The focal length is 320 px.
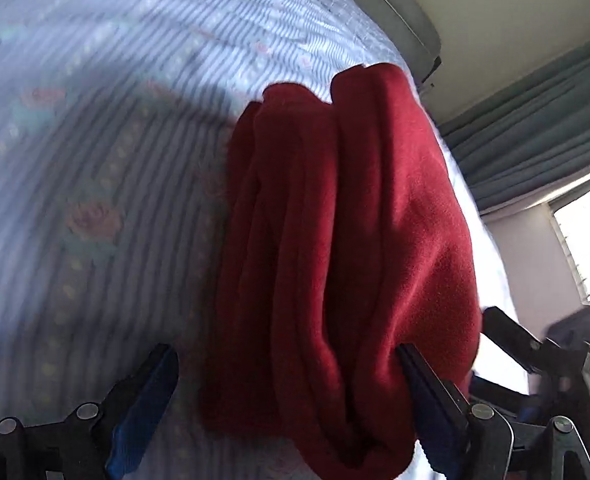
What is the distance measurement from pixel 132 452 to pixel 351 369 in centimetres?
7.3

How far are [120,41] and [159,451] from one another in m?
0.21

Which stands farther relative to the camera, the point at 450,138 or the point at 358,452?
the point at 450,138

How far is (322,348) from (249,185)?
2.99 inches

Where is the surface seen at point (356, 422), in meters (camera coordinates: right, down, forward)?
(0.022, 0.061, 0.093)

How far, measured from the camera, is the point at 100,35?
0.13m

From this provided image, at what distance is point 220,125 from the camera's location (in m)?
0.18

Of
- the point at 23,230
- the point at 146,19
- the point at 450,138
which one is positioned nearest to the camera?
the point at 23,230

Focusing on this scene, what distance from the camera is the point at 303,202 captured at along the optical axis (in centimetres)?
10.6

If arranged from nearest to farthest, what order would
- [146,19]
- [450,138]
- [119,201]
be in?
[119,201] → [146,19] → [450,138]

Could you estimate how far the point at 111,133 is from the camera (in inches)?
4.82

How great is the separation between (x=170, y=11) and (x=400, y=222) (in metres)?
0.23

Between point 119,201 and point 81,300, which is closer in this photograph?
point 81,300

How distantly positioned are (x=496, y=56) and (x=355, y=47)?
2049 mm

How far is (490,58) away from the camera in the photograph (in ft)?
5.91

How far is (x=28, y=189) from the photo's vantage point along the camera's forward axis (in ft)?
0.28

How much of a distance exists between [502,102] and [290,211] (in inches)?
103.65

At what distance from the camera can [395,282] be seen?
0.331 feet

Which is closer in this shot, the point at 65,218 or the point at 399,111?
the point at 65,218

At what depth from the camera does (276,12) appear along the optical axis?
1.176 ft

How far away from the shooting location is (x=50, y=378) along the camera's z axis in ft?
0.23

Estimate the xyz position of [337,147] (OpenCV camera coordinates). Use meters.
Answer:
(0.016, -0.034, 0.113)

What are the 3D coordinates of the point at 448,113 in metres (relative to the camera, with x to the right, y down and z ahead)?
(1.284, -1.071, 2.275)
